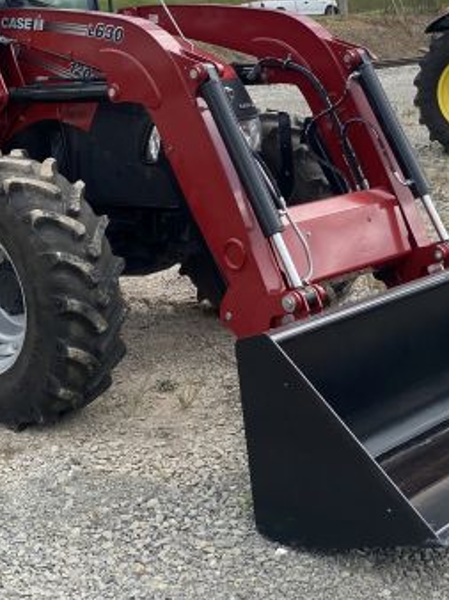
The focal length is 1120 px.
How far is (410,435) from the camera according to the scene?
13.1 feet

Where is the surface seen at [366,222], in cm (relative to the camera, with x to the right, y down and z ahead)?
(57, -31, 452)

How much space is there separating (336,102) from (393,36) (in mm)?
28600

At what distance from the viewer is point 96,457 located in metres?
4.18

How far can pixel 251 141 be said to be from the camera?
487 cm

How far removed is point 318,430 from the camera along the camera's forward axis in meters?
3.26

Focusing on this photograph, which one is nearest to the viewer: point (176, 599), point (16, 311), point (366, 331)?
point (176, 599)

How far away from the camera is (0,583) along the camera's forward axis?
3346mm

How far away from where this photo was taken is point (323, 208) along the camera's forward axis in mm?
4425

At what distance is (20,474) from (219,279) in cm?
150

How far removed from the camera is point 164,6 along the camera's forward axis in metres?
5.09

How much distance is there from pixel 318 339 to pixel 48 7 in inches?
97.8

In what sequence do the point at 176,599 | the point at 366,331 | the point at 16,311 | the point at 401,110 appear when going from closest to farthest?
the point at 176,599 → the point at 366,331 → the point at 16,311 → the point at 401,110

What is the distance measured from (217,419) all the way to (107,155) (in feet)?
4.12

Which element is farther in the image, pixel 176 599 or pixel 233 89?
pixel 233 89

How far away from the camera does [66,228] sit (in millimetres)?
4114

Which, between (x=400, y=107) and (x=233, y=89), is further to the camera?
(x=400, y=107)

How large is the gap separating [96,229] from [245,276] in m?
0.60

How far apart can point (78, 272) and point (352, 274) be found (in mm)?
1099

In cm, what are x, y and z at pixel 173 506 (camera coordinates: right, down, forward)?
(-17, 67, 376)

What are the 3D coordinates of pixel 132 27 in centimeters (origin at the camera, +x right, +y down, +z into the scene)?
(-36, -108, 435)

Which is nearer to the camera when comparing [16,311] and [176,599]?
[176,599]

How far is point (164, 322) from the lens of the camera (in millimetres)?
6056
